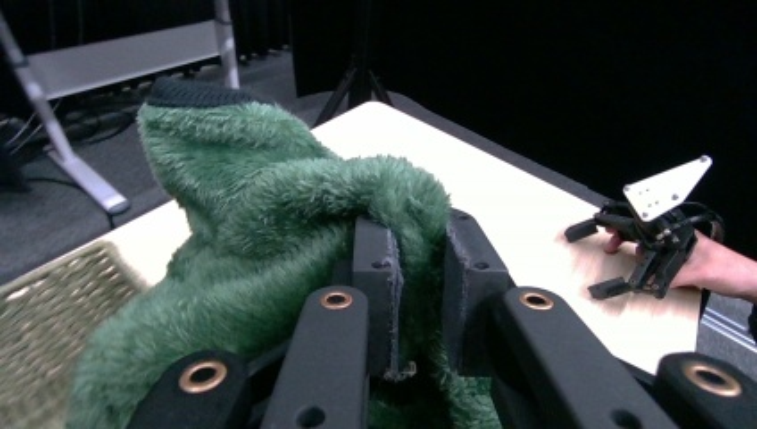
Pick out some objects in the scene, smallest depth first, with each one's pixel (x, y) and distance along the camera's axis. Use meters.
woven beige basket: [47, 315], 0.286 m
grey metal stand: [43, 77], 1.317 m
black tripod: [359, 83], 1.709 m

